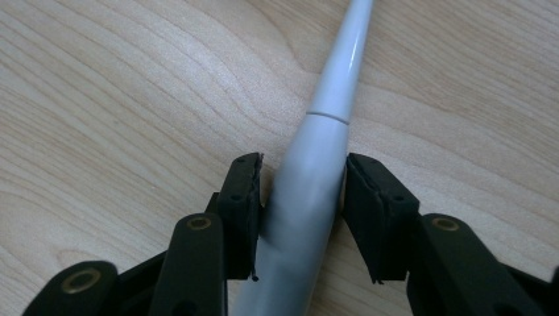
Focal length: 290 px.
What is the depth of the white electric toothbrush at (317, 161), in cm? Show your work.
True span: about 1.8 cm
Opposite edges: (286, 152), (343, 169)
Span in pixels = sqrt((343 - 286)^2 + (169 - 152)^2) = 59 px
Depth = focal length * true span / span in pixels = 290 * 1.8 / 59 = 8.8 cm
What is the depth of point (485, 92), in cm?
10.9
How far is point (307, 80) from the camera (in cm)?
11.5
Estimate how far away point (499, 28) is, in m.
0.110
